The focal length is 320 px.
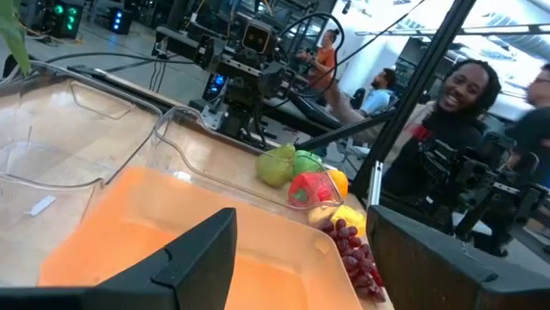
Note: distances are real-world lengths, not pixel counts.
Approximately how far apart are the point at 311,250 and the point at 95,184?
0.926 feet

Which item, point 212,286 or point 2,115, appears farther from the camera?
point 2,115

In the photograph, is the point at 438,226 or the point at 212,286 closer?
the point at 212,286

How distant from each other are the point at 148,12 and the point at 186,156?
4.700m

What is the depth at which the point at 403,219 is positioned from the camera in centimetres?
9.0

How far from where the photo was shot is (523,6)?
3.221 m

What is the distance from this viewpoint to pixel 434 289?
0.226 ft

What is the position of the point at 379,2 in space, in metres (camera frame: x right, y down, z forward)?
(1.413, -2.053, 4.304)

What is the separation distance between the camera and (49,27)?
402.5cm

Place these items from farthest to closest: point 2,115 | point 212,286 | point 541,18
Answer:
point 541,18 > point 2,115 > point 212,286

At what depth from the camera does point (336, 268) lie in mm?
361

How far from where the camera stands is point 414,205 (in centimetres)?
90.1

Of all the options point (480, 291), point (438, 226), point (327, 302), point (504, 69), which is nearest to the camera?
point (480, 291)

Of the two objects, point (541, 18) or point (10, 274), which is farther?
point (541, 18)

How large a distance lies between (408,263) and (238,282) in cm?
29.9

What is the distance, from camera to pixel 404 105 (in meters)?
0.734

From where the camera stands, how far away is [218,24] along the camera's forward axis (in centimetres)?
124.9

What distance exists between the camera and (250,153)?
29.49 inches

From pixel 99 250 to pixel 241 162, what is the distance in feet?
1.295

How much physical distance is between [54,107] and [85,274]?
1.269ft

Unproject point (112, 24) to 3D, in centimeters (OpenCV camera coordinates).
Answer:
(-233.1, -187.2, 452.1)

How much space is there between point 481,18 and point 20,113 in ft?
13.837

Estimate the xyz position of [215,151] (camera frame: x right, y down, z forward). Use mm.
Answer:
(-127, -7, 673)
